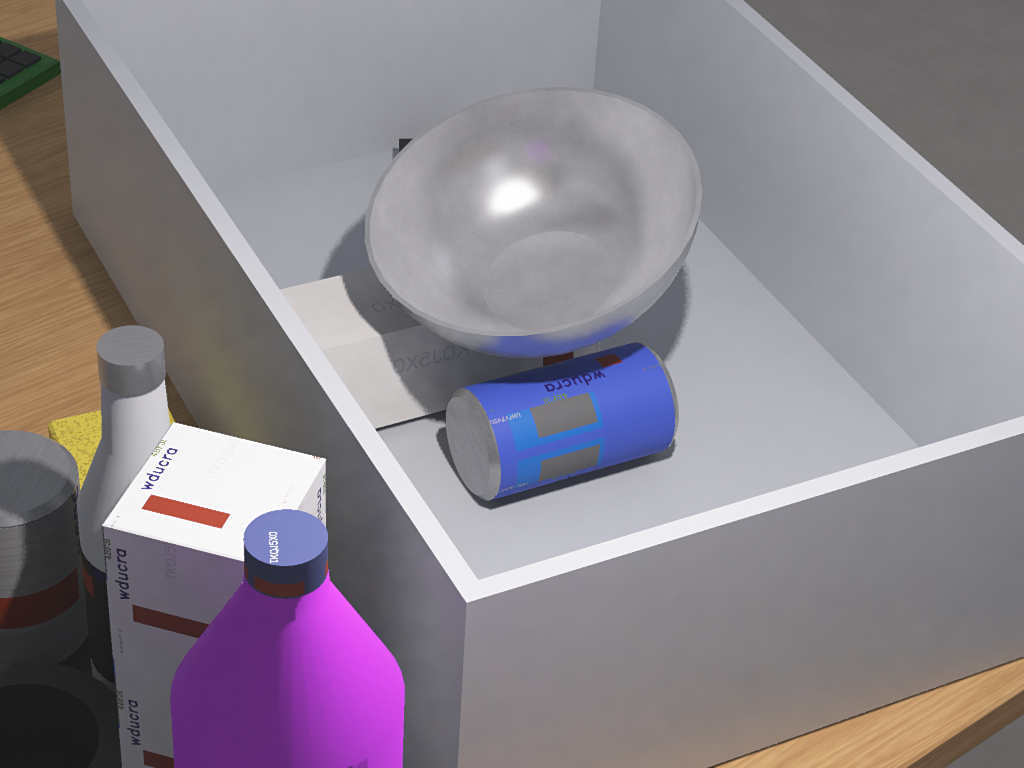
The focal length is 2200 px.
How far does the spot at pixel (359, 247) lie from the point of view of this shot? I'd say 4.8ft.
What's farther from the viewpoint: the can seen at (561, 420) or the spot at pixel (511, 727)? The can seen at (561, 420) is further.
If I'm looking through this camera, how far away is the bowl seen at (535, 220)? I'd estimate 4.3ft.
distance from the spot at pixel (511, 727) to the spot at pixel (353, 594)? About 0.4ft apart.
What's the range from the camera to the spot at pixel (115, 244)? Looks like 4.6ft.
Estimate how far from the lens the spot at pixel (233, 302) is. Around 3.9ft.
